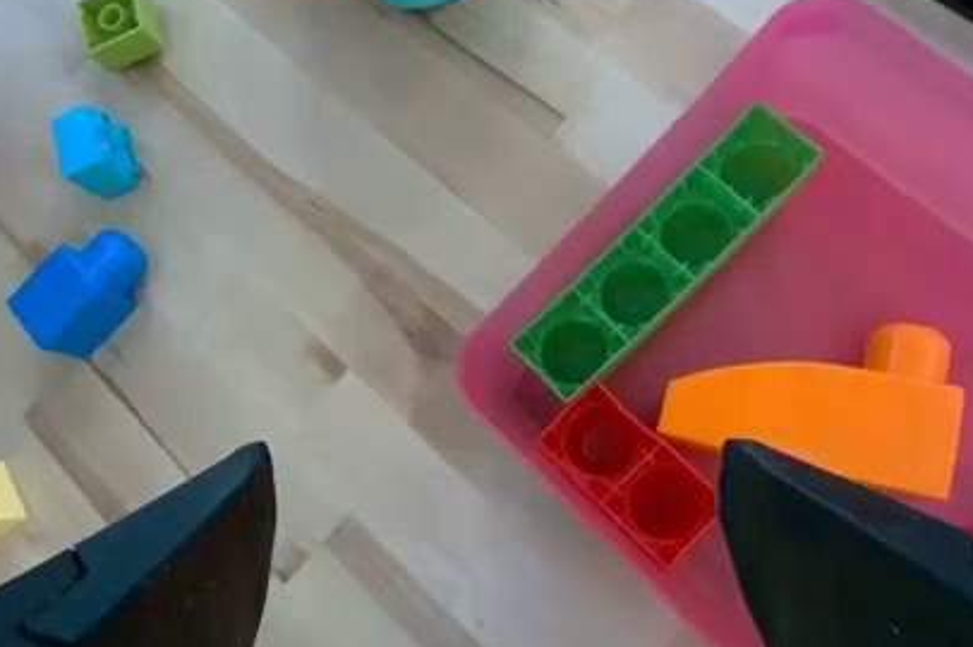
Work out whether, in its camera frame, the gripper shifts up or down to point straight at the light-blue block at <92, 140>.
up
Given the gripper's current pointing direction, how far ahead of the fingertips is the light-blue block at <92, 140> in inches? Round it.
11
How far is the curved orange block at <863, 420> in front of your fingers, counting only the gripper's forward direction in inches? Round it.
6
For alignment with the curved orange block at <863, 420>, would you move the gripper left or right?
right
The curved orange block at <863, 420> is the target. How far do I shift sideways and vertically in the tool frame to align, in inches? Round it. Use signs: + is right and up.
[5, -2]
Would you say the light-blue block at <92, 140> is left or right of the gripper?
left
